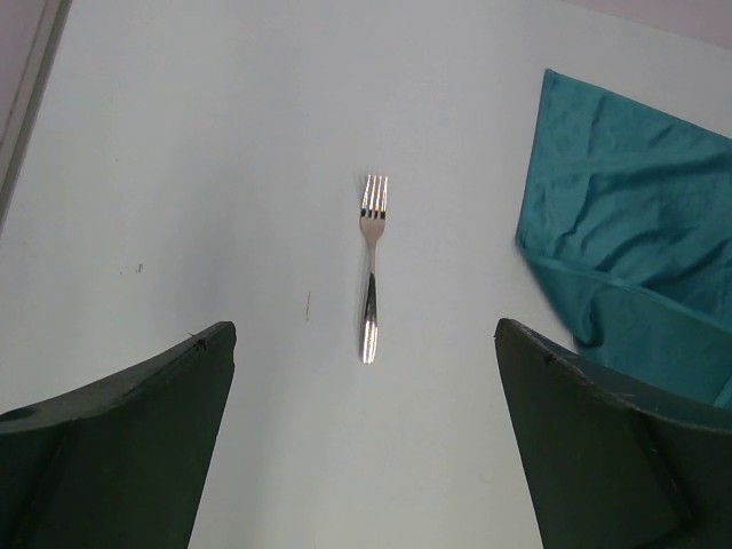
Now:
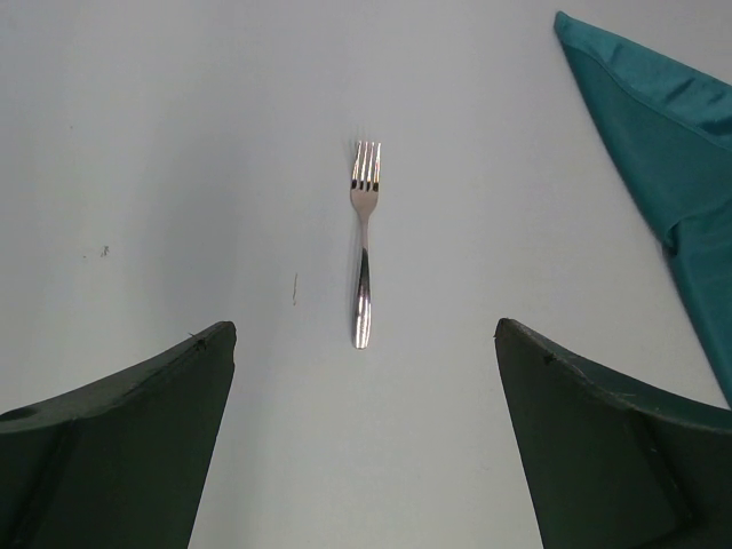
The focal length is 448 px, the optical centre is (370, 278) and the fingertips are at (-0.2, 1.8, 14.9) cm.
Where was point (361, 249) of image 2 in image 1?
[368, 272]
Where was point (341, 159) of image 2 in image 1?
[352, 190]
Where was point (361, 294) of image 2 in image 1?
[369, 313]
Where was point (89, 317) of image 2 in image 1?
[121, 327]
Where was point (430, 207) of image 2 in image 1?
[432, 235]
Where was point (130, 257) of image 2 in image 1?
[161, 274]
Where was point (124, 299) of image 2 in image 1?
[152, 311]
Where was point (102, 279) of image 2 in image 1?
[134, 293]
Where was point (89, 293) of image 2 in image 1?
[122, 305]
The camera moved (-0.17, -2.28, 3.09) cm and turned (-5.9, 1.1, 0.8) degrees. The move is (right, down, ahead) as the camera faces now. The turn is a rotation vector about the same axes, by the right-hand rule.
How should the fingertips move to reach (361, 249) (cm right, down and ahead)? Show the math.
Match in image 1: (368, 272)
Lens distortion: small
Without the rotation = (368, 272) rotated by (5.9, -1.1, -0.8) degrees = (359, 226)
Shift in y = 226 - 249 = -23 px
Pixels from centre = 226 - 278 = -52 px
Depth = (focal length * move down - pixels from centre * move ahead) / shift = (448 * (-2.28) - (-52) * 3.09) / (-23) = (-1021.44 - (-160.68)) / (-23) = -860.76 / (-23) = 37.4 cm
Right of the camera = (x - centre x) * depth / focal length = (361 - 370) * 37.4 / 448 = -0.8 cm
Down from the camera = (y - centre y) * depth / focal length = (249 - 278) * 37.4 / 448 = -2.4 cm
Offset = (right, down, depth) - fingertips = (-0.8, -2.4, 37.4) - (-0.2, 1.8, 14.9) = (-0.6, -4.2, 22.5) cm
Between the fingers? no
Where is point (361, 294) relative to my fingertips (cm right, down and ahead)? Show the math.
Match in image 1: (369, 313)
Lens distortion: small
Without the rotation = (369, 313) rotated by (5.9, -1.1, -0.8) degrees = (361, 267)
Shift in y = 267 - 294 = -27 px
Pixels from centre = 267 - 278 = -11 px
Depth = (focal length * move down - pixels from centre * move ahead) / shift = (448 * (-2.28) - (-11) * 3.09) / (-27) = (-1021.44 - (-33.99)) / (-27) = -987.45 / (-27) = 36.6 cm
Right of the camera = (x - centre x) * depth / focal length = (361 - 370) * 36.6 / 448 = -0.7 cm
Down from the camera = (y - centre y) * depth / focal length = (294 - 278) * 36.6 / 448 = 1.3 cm
Offset = (right, down, depth) - fingertips = (-0.7, 1.3, 36.6) - (-0.2, 1.8, 14.9) = (-0.5, -0.5, 21.7) cm
Between the fingers? no
